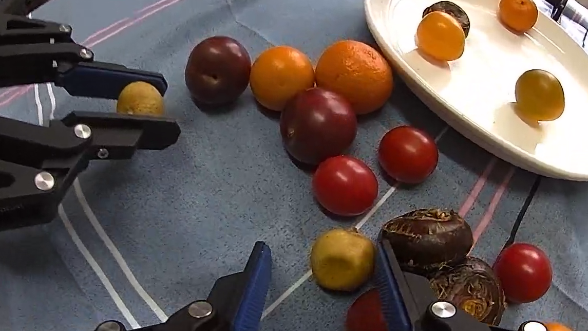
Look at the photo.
Input: From the camera's view, a person staring at the red fruit at 318,123 hears 'look at the red tomato at 409,152'. Which way do they turn, left or right?
1. left
2. right
Output: 2
Input: Measured horizontally, which is nearer the right border of the photo: the red tomato at 409,152 or the red fruit at 318,123?
1. the red tomato
2. the red fruit
Output: 1
